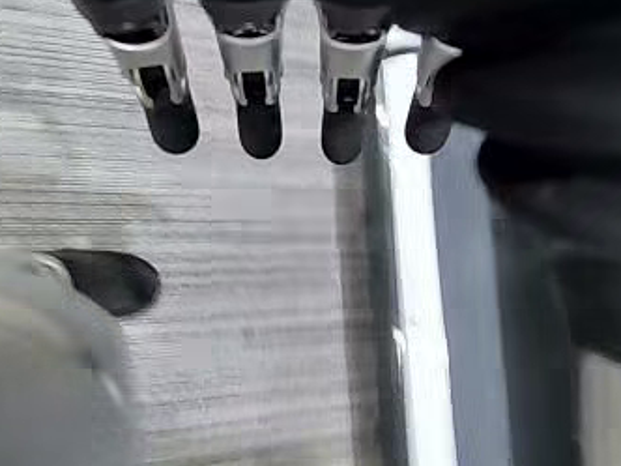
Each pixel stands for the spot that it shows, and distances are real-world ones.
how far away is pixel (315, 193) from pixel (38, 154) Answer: 28.1 centimetres.
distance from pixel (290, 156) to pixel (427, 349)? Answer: 27.1 centimetres.
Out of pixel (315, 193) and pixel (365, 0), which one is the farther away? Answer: Pixel (315, 193).
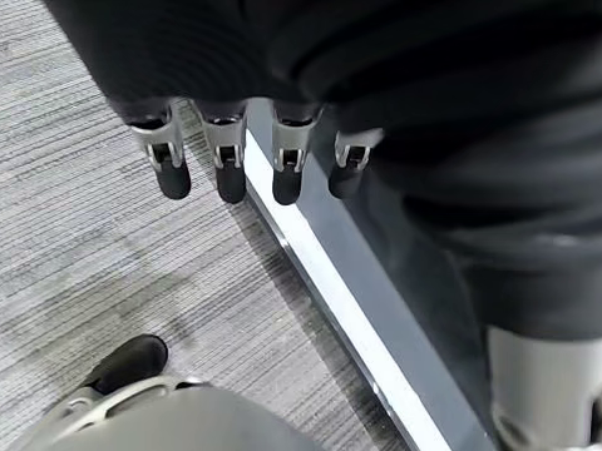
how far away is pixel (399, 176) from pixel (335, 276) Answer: 44.5 centimetres.
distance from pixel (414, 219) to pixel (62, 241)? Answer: 58.4 centimetres.
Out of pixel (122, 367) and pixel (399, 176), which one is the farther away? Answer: Pixel (122, 367).
